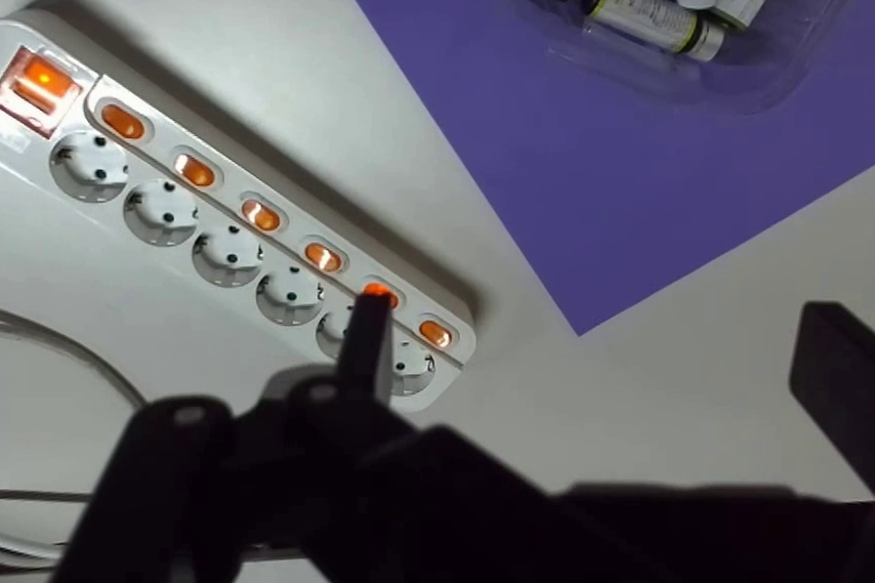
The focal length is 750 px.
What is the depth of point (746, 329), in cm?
52.3
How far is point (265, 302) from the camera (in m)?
0.45
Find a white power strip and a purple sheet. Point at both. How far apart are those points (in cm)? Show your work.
White power strip: pixel (49, 108), depth ≈ 37.9 cm
Purple sheet: pixel (632, 186), depth ≈ 46.7 cm
Gap in the image plane ≈ 31.6 cm
Depth gap = 46.7 - 37.9 = 8.8 cm
Straight-line distance = sqrt(gap in the image plane^2 + depth gap^2) = sqrt(31.6^2 + 8.8^2) = 32.8 cm
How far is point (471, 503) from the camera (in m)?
0.09
